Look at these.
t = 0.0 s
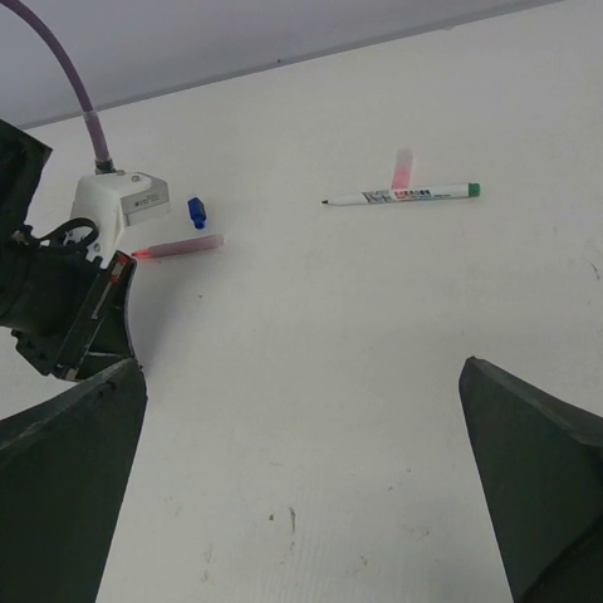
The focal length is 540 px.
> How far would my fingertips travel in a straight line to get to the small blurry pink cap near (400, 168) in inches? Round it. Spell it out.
Fourteen inches
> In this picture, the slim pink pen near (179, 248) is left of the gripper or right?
Left
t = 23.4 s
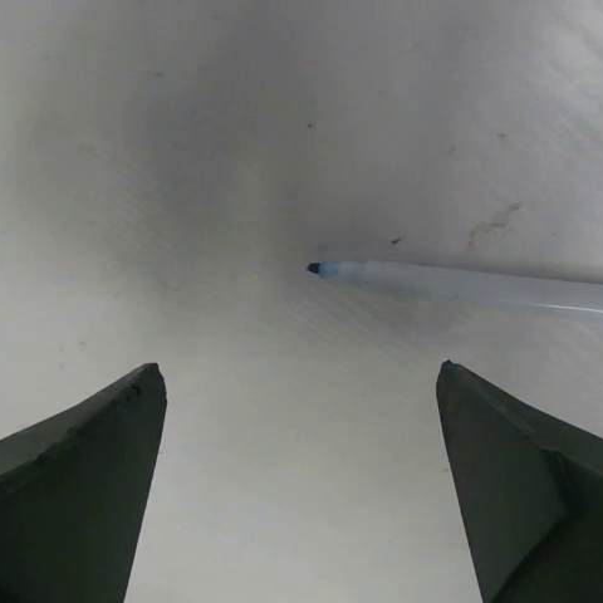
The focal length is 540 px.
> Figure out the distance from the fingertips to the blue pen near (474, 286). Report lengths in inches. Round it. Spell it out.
Two inches
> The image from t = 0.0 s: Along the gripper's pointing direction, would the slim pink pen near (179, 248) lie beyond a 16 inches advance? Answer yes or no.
No
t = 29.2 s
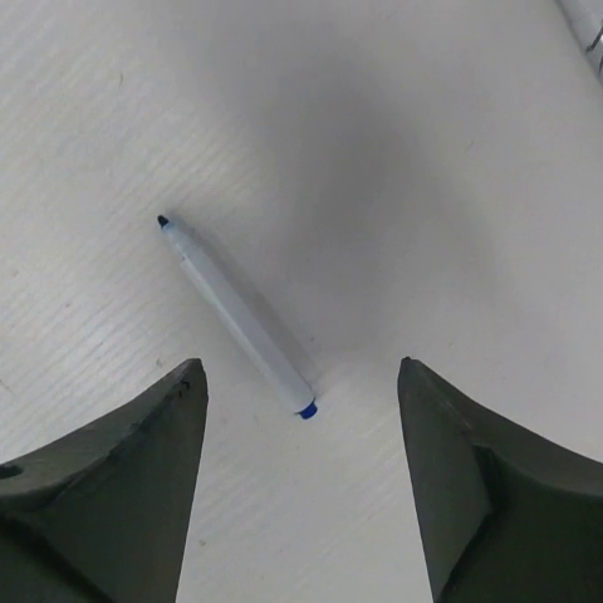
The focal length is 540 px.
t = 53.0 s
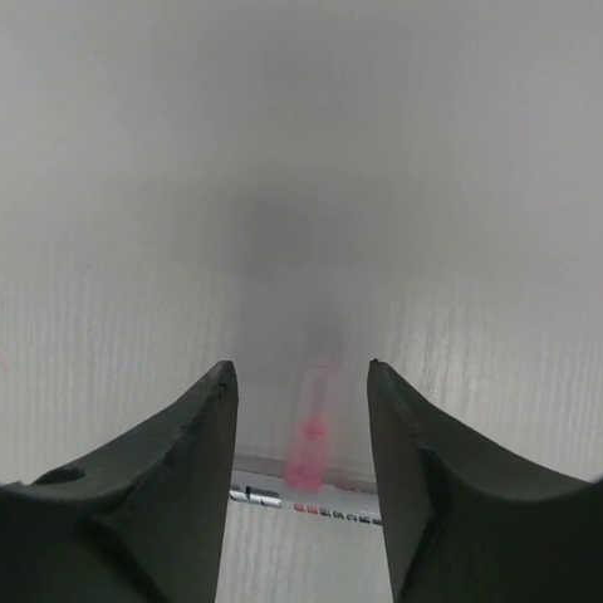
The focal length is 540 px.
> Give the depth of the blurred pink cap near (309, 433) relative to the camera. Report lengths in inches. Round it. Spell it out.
Seven inches
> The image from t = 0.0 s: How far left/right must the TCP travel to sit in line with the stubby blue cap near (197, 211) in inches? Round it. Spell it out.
Four inches left
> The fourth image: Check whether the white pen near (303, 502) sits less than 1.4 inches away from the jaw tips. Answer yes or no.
No
